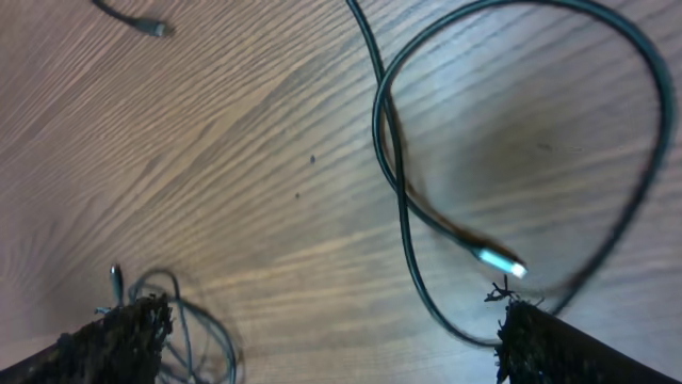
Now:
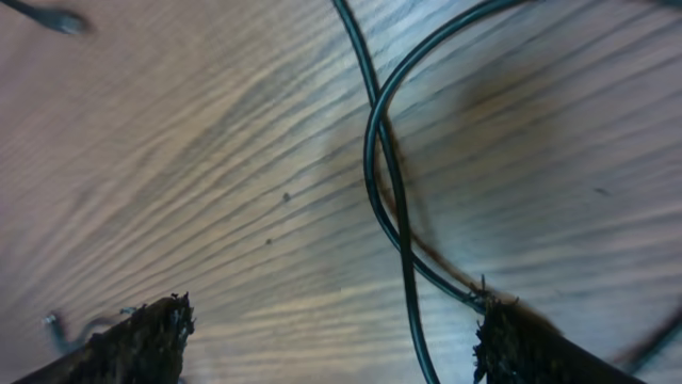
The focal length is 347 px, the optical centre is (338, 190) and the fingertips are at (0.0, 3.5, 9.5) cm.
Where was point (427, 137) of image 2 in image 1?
[419, 107]
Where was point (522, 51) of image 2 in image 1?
[486, 44]
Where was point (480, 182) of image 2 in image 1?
[457, 141]
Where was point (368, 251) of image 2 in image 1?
[374, 199]
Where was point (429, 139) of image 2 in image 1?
[420, 109]
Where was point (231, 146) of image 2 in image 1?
[273, 119]
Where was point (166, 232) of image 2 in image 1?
[216, 191]
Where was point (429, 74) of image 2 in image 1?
[420, 62]
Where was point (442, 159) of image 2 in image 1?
[429, 124]
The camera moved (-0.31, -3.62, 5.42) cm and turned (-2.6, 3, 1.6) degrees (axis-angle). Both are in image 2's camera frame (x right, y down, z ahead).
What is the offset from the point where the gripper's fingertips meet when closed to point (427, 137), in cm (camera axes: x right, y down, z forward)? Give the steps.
Same point in image 1: (419, 107)
Lens distortion: small
Corrected for the turn = (419, 107) rotated by (2.6, -3, -1.6) degrees = (398, 89)
Parallax in y = 89 - 137 = -48 px
Pixels from centre = 89 - 190 = -101 px
Depth = (focal length · move down - pixels from centre · move ahead) / parallax = (347 · (-3.62) - (-101) · 5.42) / (-48) = (-1256.14 - (-547.42)) / (-48) = -708.72 / (-48) = 14.8 cm
Right of the camera = (x - centre x) · depth / focal length = (427 - 338) · 14.8 / 347 = 3.8 cm
Down from the camera = (y - centre y) · depth / focal length = (137 - 190) · 14.8 / 347 = -2.3 cm
From the fingertips = (right, down, depth) - fingertips = (3.8, -2.3, 14.8) - (0.0, 3.5, 9.5) = (3.8, -5.8, 5.3) cm
Would the fingertips close on that exact spot? no
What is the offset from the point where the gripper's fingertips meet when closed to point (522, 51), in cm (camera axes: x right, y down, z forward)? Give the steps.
Same point in image 1: (486, 44)
Lens distortion: small
Corrected for the turn = (486, 44) rotated by (2.6, -3, -1.6) degrees = (463, 24)
Parallax in x = 463 - 522 = -59 px
Pixels from centre = 463 - 338 = 125 px
Depth = (focal length · move right - pixels from centre · move ahead) / parallax = (347 · (-0.31) - 125 · 5.42) / (-59) = (-107.57 - 677.5) / (-59) = -785.07 / (-59) = 13.3 cm
Right of the camera ≈ 7.2 cm
Down from the camera ≈ -5.4 cm
From the fingertips = (right, down, depth) - fingertips = (7.2, -5.4, 13.3) - (0.0, 3.5, 9.5) = (7.2, -8.9, 3.8) cm
Would the fingertips close on that exact spot? no
